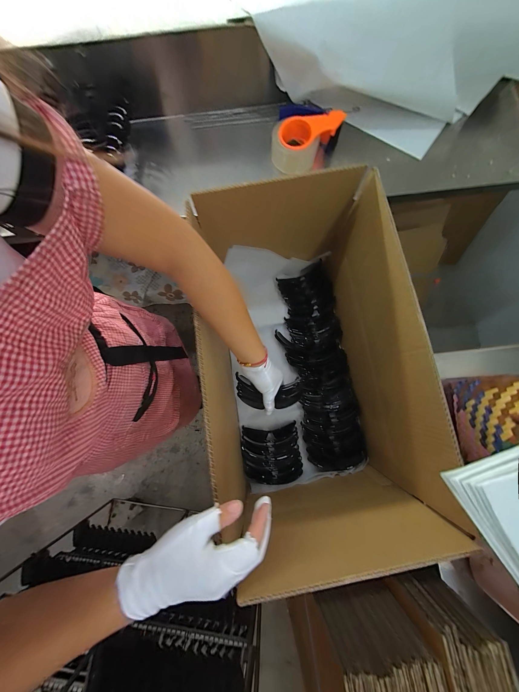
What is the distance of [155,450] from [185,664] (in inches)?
29.18

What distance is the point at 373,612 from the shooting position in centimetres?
34.8

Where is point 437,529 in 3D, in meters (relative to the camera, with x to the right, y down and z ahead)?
(0.259, 0.268, 0.322)

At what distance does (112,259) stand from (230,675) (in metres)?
1.488

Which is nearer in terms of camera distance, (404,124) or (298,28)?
(298,28)

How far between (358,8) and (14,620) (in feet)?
3.468

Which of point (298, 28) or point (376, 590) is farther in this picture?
point (298, 28)

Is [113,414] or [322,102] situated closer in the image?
[113,414]

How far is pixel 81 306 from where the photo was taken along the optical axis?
20.2 centimetres

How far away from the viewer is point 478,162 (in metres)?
0.541

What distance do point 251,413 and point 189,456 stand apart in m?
0.776

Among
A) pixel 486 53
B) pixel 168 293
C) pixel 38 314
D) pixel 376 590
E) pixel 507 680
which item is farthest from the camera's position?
pixel 168 293

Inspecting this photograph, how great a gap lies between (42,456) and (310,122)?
762mm

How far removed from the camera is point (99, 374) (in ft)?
0.944

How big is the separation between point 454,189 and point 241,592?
90.2 cm

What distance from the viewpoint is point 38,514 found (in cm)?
110.1

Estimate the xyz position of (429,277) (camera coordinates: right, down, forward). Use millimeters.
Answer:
(1026, -415, 1336)

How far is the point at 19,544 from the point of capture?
1.082 m

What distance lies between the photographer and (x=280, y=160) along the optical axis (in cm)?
53.2

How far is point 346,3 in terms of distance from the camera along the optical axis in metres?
0.441

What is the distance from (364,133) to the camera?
562 mm

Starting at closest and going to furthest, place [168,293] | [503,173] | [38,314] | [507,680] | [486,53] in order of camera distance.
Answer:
1. [38,314]
2. [507,680]
3. [486,53]
4. [503,173]
5. [168,293]

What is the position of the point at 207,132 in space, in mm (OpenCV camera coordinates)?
(-141, -582, 602)
